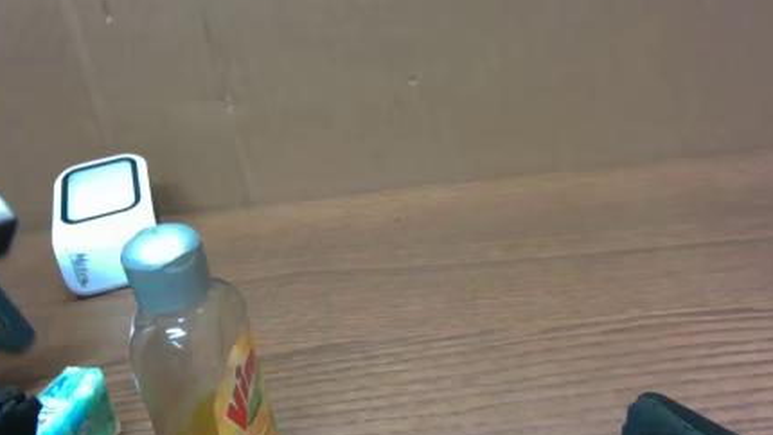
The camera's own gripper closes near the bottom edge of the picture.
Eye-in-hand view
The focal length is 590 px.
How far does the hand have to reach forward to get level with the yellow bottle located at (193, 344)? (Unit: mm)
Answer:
113
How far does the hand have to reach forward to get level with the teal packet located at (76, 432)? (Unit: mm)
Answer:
167
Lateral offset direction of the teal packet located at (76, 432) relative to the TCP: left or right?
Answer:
left
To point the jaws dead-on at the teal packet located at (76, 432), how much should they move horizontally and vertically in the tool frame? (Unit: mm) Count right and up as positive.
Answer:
(-150, -176)
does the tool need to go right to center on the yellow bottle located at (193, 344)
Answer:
No
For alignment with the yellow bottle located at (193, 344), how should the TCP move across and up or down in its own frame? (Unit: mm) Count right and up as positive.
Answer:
(-60, -73)
